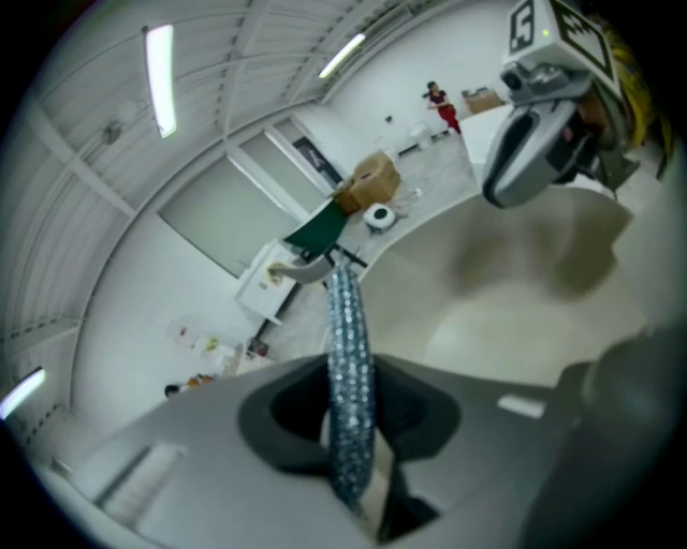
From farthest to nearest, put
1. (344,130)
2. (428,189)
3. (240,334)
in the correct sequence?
(344,130)
(240,334)
(428,189)

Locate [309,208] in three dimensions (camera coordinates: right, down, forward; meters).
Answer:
(-0.739, -1.400, 3.169)

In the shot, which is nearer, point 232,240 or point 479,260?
point 479,260

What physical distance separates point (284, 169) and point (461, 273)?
369.1 centimetres

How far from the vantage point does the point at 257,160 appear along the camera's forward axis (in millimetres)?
2466

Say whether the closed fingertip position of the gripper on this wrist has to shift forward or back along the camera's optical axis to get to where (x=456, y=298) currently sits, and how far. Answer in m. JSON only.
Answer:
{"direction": "forward", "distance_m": 0.065}

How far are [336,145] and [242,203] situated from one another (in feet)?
9.112

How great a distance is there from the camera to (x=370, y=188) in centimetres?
230.4

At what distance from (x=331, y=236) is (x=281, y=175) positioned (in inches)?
66.47

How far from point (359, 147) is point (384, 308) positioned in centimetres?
525.2

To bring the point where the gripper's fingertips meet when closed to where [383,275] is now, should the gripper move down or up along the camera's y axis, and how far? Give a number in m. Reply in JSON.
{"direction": "up", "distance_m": 0.054}

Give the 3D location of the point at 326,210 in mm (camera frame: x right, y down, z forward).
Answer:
(-313, -1109, 2624)

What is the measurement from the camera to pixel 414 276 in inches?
7.39

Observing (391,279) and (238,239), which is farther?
(238,239)

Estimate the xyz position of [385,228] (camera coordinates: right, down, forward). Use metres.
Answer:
(0.502, -0.579, 1.918)

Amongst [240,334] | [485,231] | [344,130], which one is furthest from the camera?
[344,130]

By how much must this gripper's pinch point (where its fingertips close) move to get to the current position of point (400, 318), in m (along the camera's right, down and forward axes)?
(0.059, -0.001, 0.075)

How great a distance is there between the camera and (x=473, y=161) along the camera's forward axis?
2.091ft

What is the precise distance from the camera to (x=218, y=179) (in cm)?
209.8

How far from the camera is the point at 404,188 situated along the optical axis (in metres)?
2.340

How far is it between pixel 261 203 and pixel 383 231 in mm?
2254

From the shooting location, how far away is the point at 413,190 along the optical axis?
2098 mm

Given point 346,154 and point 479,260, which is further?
point 346,154

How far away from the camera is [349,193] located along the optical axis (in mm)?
2696

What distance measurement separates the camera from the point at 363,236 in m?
2.193

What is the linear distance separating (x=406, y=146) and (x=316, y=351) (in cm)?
507.7

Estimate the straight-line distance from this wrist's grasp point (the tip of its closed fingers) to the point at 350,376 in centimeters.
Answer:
3.7
